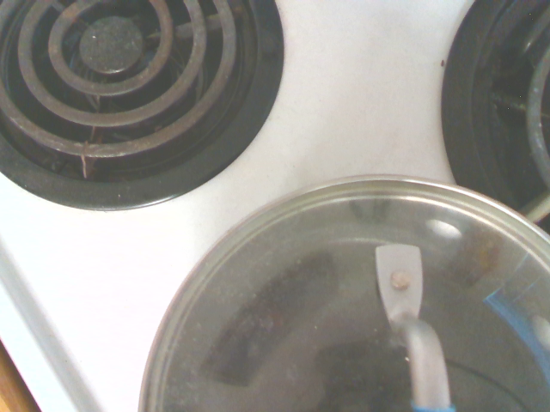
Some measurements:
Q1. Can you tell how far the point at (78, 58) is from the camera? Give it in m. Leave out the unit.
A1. 0.289

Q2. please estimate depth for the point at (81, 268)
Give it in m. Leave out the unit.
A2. 0.271

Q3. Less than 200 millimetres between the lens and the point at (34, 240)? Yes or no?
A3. no

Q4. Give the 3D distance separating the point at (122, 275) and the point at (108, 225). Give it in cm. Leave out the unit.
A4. 2.7

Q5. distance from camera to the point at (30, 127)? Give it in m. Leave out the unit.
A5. 0.274

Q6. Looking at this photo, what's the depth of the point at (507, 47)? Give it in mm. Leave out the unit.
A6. 291

